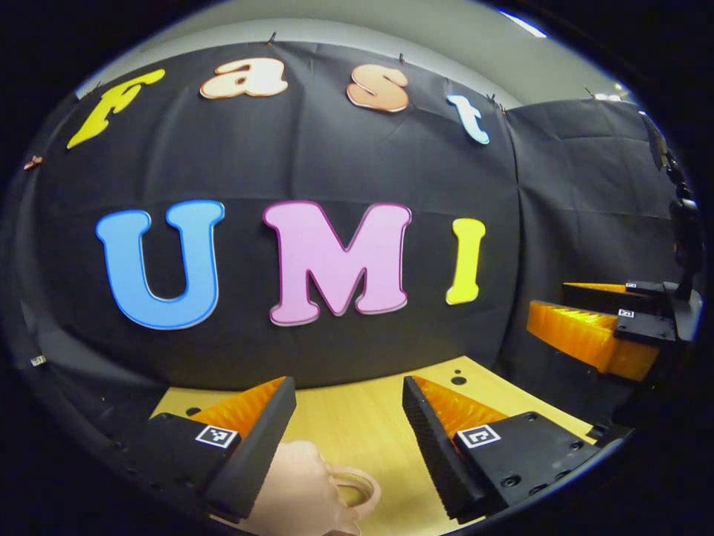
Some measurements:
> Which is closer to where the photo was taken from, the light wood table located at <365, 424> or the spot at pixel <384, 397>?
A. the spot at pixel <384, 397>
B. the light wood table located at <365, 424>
B
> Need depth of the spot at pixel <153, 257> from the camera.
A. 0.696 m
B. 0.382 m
B
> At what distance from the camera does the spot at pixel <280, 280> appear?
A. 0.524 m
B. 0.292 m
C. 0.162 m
A
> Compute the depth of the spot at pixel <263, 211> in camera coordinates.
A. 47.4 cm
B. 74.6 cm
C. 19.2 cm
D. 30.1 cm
A
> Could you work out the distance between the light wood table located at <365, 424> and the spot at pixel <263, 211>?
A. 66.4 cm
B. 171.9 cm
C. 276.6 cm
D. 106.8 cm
A
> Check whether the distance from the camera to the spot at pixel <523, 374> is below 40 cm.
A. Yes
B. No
B
